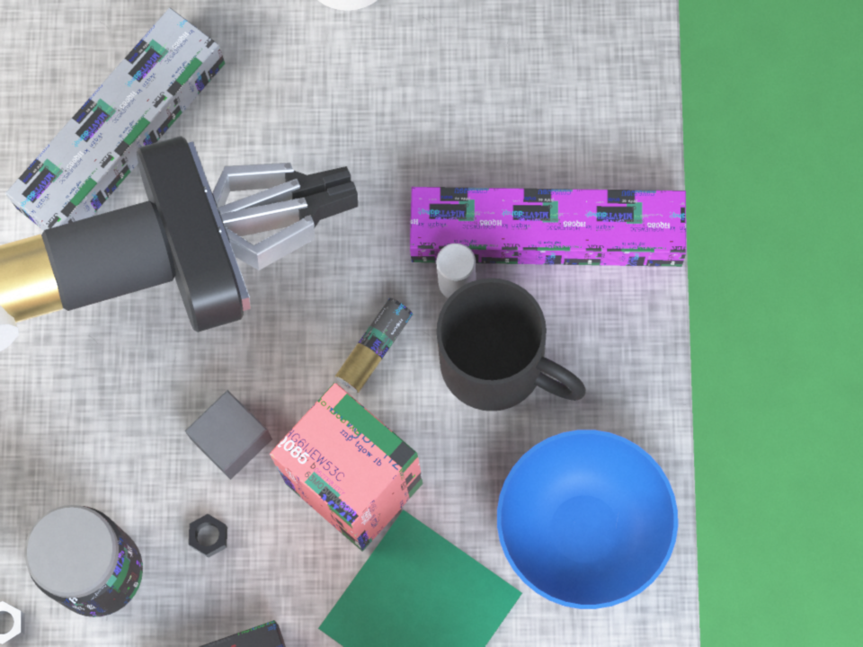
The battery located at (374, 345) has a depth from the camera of 5 feet.
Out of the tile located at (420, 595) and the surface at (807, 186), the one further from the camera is the surface at (807, 186).
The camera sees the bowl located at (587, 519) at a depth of 5 feet.
